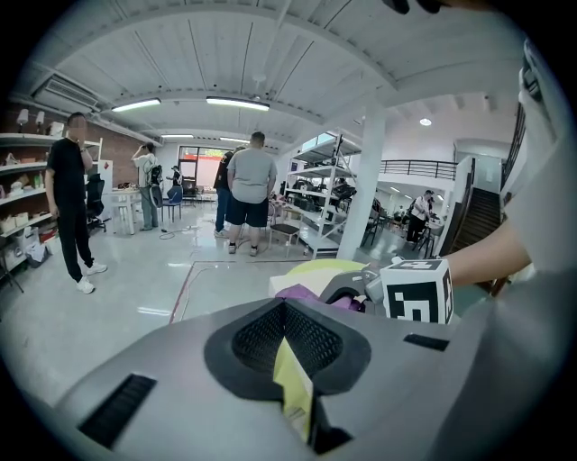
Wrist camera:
quick q: the point at (x=217, y=243) farther from cam than the cloth at (x=302, y=293)? yes
From the point at (x=344, y=116), how far is the point at (x=375, y=159)? around 127 centimeters
